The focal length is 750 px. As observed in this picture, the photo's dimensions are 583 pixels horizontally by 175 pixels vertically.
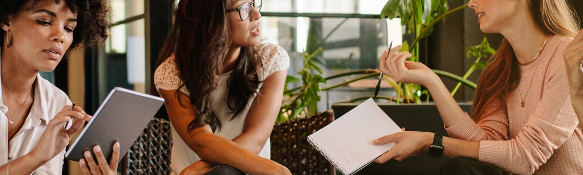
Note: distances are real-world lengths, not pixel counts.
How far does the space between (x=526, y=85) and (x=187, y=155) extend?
102cm

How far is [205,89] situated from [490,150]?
2.78 ft

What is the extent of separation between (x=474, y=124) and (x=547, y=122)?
23cm

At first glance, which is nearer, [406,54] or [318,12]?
[406,54]

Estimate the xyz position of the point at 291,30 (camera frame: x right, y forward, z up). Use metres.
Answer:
(0.00, 3.12, 0.23)

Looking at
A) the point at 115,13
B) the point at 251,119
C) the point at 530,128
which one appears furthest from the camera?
the point at 115,13

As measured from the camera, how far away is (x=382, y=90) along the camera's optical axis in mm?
3169

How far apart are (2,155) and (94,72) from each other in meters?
1.78

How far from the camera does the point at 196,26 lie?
219 centimetres

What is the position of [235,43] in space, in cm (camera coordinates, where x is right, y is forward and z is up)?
(-16, 219, 13)

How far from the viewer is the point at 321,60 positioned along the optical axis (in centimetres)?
312

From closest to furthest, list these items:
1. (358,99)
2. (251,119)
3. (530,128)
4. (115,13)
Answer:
(530,128), (251,119), (358,99), (115,13)

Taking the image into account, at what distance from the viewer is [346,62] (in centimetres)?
314

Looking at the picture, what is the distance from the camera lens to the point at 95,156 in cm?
169

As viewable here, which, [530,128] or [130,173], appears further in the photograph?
[130,173]

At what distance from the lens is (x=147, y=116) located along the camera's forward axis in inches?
68.1

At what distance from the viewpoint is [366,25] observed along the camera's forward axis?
3185 mm

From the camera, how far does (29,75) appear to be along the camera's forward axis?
1.89 meters

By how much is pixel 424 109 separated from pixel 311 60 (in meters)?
0.74

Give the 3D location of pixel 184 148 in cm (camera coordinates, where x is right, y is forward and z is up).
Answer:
(-32, 224, -18)

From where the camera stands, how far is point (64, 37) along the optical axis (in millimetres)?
1868

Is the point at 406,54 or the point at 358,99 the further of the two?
the point at 358,99

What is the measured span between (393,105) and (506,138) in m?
0.70
